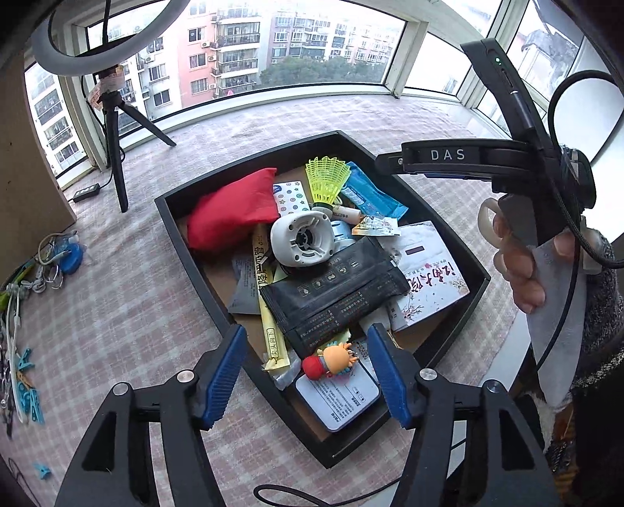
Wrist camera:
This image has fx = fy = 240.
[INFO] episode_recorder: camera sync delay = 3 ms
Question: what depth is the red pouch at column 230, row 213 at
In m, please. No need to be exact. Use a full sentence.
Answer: The distance from the camera to the red pouch at column 230, row 213 comes out to 0.24m.

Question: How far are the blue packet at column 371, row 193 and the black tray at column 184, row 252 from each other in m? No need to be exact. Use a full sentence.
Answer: Measured point to point, the blue packet at column 371, row 193 and the black tray at column 184, row 252 are 0.26m apart.

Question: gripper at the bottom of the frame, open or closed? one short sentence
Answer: The gripper is open.

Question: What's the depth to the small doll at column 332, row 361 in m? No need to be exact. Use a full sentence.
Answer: The distance from the camera to the small doll at column 332, row 361 comes out to 0.20m.

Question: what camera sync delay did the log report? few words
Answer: 3 ms

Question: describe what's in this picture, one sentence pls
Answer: A black tray full of mixed small items sits on a checked cloth by a window, with blue-padded gripper jaws in the foreground and a hand holding another device labelled DAS on the right.

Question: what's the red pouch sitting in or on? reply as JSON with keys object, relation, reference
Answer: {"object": "red pouch", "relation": "in", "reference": "black tray"}

